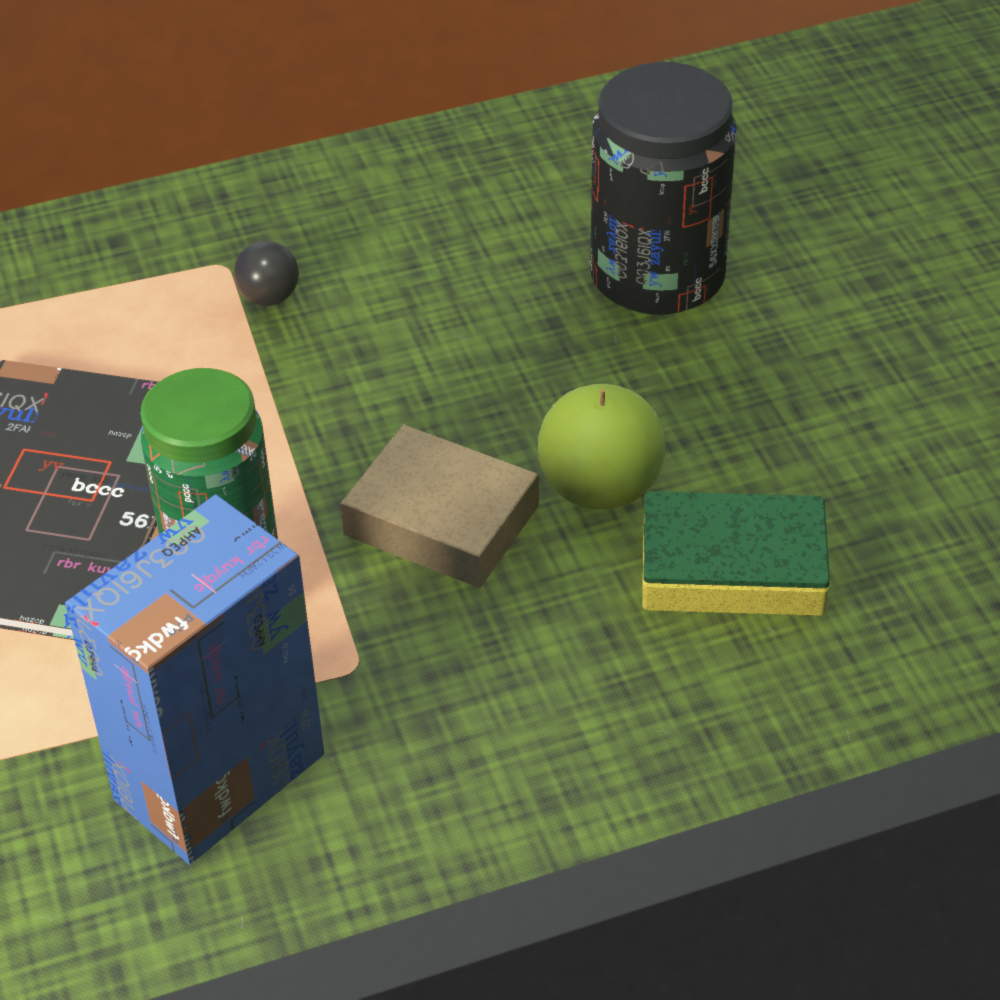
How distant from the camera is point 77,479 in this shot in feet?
4.05

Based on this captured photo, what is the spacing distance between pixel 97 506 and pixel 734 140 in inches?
16.64

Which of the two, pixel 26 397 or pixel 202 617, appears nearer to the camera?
pixel 202 617

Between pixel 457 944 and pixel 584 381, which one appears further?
pixel 584 381

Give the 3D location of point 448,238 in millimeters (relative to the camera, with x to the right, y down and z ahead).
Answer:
(-33, -167, 1390)

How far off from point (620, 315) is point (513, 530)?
0.652 feet

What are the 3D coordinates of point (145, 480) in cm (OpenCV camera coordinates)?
(-20.0, -1.1, 123.2)

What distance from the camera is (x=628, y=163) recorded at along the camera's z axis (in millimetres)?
1254

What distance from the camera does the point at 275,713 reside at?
1.05m

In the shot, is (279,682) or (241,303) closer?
(279,682)

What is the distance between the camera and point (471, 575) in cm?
118.1

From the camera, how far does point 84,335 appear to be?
1.33 m

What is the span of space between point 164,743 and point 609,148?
46.6 cm

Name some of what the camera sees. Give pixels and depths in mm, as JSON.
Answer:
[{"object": "box", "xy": [440, 505], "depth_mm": 1192}, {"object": "jar", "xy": [661, 187], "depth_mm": 1257}]

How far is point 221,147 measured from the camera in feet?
8.98

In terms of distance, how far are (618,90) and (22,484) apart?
0.41 metres

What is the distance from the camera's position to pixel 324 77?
2.83 m

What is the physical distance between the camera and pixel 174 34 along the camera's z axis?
290.8cm
